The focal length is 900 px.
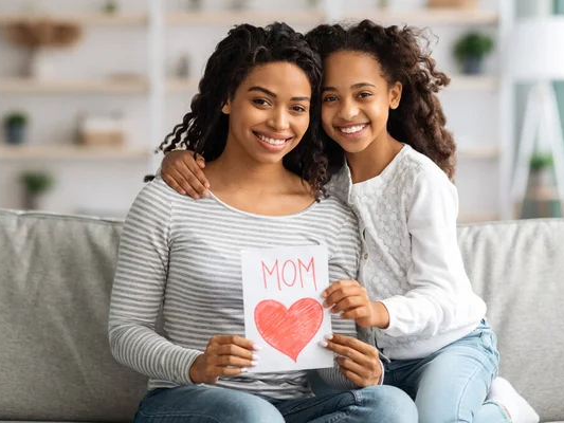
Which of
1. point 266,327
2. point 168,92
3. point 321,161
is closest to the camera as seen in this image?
point 266,327

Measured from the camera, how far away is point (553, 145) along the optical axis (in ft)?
17.8

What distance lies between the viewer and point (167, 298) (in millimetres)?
1781

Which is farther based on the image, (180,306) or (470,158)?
(470,158)

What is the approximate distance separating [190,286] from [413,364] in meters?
0.50

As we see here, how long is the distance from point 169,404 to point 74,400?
1.51ft

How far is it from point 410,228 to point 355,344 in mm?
316

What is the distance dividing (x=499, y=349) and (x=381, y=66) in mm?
707

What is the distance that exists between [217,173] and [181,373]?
451mm

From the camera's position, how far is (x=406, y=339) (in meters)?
1.86

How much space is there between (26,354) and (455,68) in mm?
4610

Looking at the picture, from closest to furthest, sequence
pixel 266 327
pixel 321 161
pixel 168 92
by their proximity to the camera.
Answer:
pixel 266 327 → pixel 321 161 → pixel 168 92

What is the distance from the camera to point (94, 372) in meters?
2.03

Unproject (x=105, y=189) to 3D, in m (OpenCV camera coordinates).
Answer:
(-1.20, -0.15, 6.11)

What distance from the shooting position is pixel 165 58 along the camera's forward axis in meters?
6.08

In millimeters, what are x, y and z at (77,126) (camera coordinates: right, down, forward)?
(-1390, -580, 6121)

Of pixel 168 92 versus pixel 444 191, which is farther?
pixel 168 92

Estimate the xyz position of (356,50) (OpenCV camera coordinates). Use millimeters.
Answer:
(156, -339, 1883)

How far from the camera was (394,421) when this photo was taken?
61.7 inches

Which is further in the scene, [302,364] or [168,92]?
[168,92]

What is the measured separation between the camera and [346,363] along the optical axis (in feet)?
5.43

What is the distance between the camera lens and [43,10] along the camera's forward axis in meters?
5.99

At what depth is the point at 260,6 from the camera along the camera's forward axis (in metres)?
6.03
